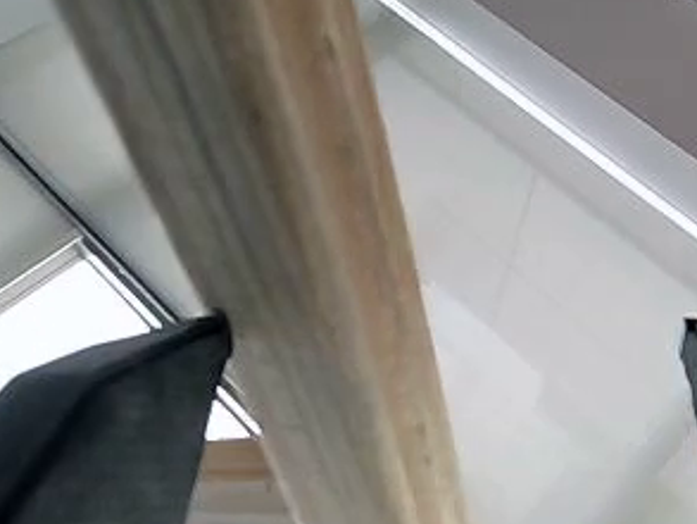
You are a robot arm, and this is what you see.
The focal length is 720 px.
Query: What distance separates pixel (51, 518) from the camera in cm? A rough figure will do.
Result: 6 cm.
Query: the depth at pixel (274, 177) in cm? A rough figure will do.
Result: 9 cm.
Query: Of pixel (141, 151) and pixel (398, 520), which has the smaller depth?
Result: Pixel (141, 151).
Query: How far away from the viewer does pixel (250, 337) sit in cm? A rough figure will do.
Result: 10 cm.
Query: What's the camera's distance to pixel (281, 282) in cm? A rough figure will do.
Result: 9 cm.
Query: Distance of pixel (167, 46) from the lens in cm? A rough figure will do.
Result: 8 cm.
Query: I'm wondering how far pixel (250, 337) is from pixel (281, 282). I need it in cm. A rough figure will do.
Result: 1 cm.
